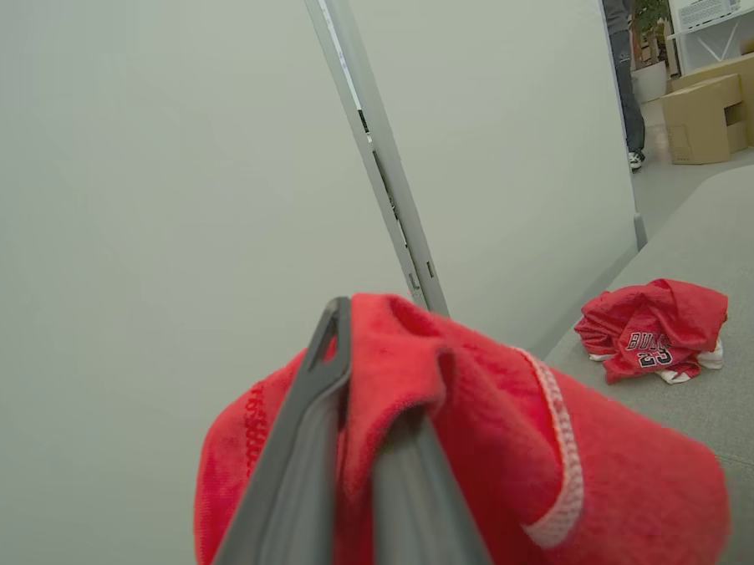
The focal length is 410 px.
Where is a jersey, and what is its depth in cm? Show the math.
Position in the image: (654, 331)
Endpoints: (651, 281), (651, 373)
Apparent size = 373 - 281 = 92 px
Physical size ≈ 11.8 cm
Depth = focal length * physical size / apparent size = 410 * 11.8 / 92 = 52.6 cm
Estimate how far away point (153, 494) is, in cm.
55.1
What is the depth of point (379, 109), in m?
0.723
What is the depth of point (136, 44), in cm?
50.2
